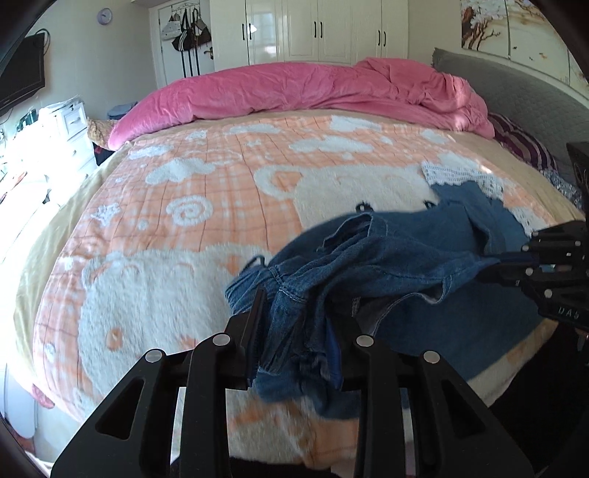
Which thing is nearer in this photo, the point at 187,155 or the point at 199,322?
the point at 199,322

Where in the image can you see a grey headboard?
(515, 92)

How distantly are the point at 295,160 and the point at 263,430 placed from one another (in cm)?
39.5

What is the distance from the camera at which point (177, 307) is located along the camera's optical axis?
17.8 centimetres

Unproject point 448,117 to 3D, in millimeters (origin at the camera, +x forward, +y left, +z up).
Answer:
(679, -663, 526)

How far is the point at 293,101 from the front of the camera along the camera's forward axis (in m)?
0.716

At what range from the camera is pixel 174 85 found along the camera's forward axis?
0.634m

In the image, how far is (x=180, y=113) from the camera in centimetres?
63.7

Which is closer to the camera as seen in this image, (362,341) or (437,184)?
(362,341)

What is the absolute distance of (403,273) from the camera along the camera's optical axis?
0.118m

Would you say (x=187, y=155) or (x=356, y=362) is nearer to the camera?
(x=356, y=362)

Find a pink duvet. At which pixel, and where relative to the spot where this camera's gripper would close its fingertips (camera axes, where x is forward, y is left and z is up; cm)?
(295, 88), offset (56.3, -1.0, 59.6)

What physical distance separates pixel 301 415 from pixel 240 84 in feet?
2.888

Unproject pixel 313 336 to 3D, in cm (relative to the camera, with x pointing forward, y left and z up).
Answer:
(9.7, -1.0, -4.4)

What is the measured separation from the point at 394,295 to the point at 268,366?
0.077 meters

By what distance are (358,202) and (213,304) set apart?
22.5 cm

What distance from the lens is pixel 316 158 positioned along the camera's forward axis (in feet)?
1.298

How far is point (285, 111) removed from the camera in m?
0.727

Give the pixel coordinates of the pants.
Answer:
(405, 257)

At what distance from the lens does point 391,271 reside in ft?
0.388

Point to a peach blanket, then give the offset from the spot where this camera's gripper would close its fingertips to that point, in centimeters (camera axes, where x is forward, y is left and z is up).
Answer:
(184, 228), offset (13.2, 13.6, 5.1)
